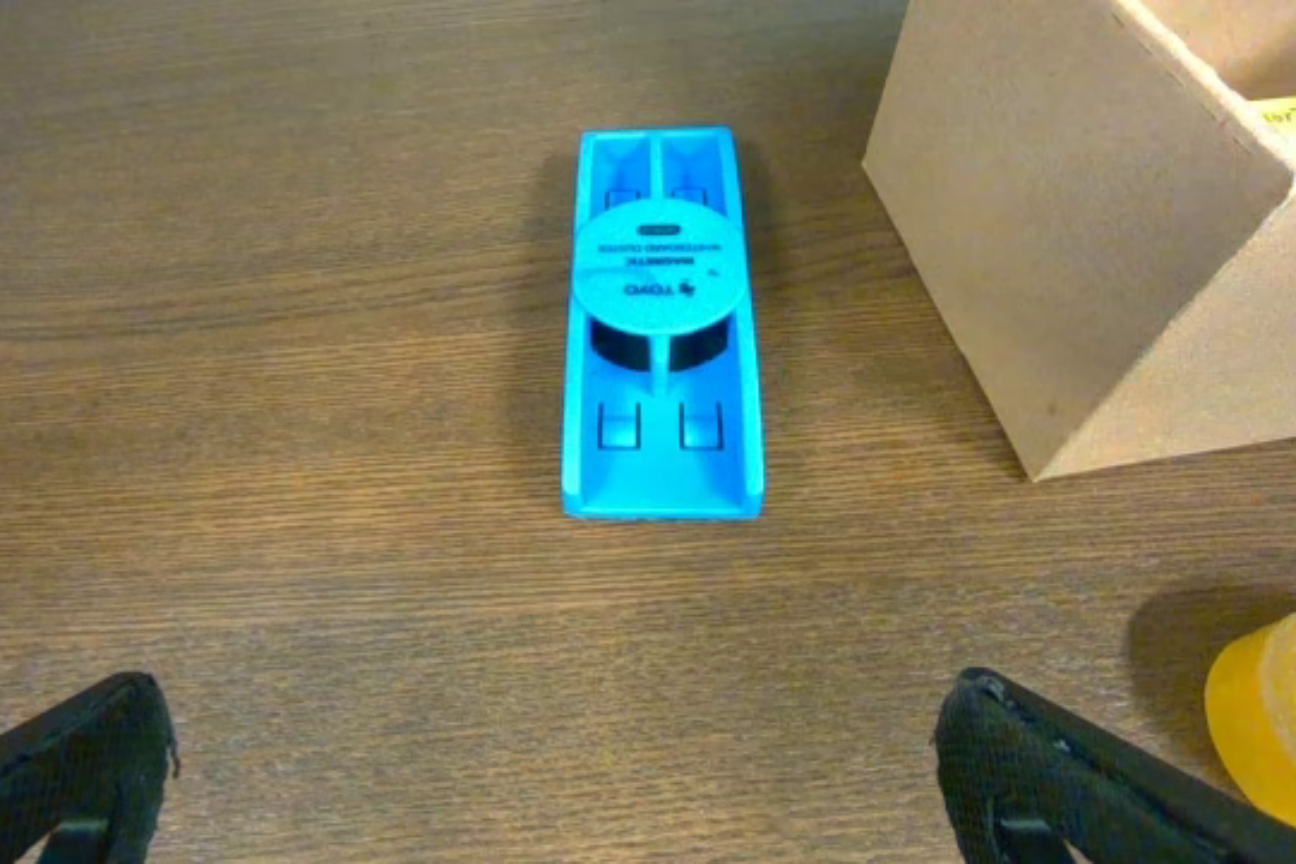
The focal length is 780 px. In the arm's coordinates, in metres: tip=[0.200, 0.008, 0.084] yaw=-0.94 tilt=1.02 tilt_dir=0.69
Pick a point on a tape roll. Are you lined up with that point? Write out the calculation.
Tape roll: pixel (1266, 687)
Where the gripper would land if it went straight down: (597, 809)
Gap right in the image ≈ 0.142 m
Gap up in the image ≈ 0.020 m
Image right, in the arm's axes = (cos(yaw), sin(yaw)) = (cos(-0.94), sin(-0.94)) = (0.590, -0.808)
Image up, in the arm's axes = (-sin(yaw), cos(yaw)) = (0.808, 0.590)
Move = gap right * image right + gap up * image up = 0.142 * (0.590, -0.808) + 0.020 * (0.808, 0.590) = (0.100, -0.103) m
Goal = tip + move = (0.200, 0.008) + (0.100, -0.103) = (0.300, -0.095) m
Distance to move = sqrt(0.100^2 + (-0.103)^2) = 0.144 m
Lined up (within 0.02 m)? 0.144 >= 0.02, so no
